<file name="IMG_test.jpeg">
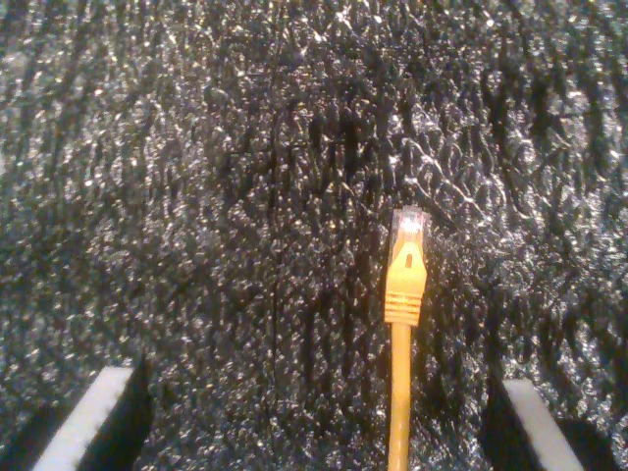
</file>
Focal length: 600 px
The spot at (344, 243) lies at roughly 20 cm from the camera.
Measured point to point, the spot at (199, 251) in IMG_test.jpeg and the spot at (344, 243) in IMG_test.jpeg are 5 cm apart.
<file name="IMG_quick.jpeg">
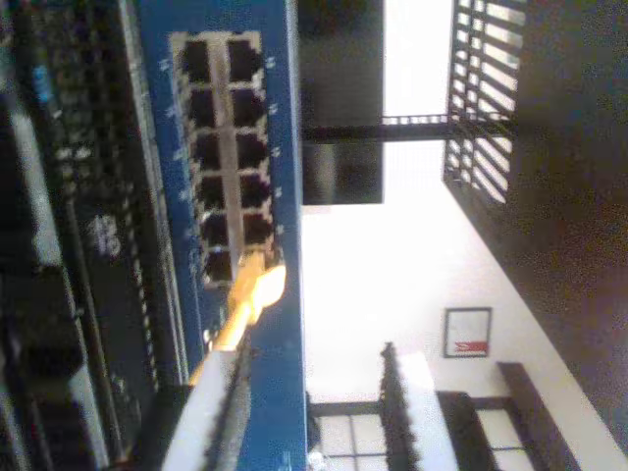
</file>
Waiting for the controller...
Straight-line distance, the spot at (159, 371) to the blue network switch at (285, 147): 9 cm.
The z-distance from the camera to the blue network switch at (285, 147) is 19 cm.
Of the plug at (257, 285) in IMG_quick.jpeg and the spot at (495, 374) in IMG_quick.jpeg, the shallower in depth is the plug at (257, 285) in IMG_quick.jpeg.
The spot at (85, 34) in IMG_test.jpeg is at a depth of 19 cm.
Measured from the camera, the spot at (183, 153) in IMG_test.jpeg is 19 cm away.
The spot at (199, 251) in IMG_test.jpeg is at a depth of 20 cm.
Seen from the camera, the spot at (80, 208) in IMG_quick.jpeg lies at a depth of 18 cm.
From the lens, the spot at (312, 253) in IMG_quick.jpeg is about 309 cm away.
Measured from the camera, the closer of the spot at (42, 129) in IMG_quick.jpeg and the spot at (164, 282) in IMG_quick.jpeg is the spot at (42, 129) in IMG_quick.jpeg.
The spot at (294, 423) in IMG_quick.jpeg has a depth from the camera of 24 cm.
